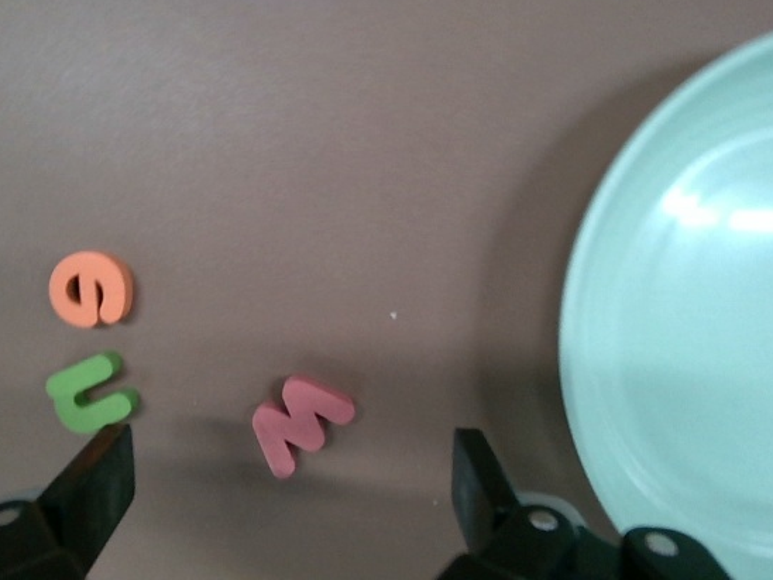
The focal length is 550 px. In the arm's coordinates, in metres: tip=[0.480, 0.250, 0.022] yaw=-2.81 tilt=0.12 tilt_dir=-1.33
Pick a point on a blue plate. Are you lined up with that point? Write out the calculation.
Blue plate: at (670, 336)
Where the gripper would land: (300, 417)
Offset right in the picture ≈ 0.128 m
Offset up in the picture ≈ 0.026 m
Picture right, in the arm's axes = (cos(yaw), sin(yaw)) = (cos(-2.81), sin(-2.81)) = (-0.946, -0.326)
Picture up, in the arm's axes = (-sin(yaw), cos(yaw)) = (0.326, -0.946)
Move = offset right × picture right + offset up × picture up = 0.128 × (-0.946, -0.326) + 0.026 × (0.326, -0.946) = (-0.113, -0.066) m
Goal = tip + move = (0.480, 0.250) + (-0.113, -0.066) = (0.367, 0.184) m
Distance to move = √((-0.113)² + (-0.066)²) = 0.131 m
Lined up (within 0.02 m)? 0.131 ≥ 0.02, so no
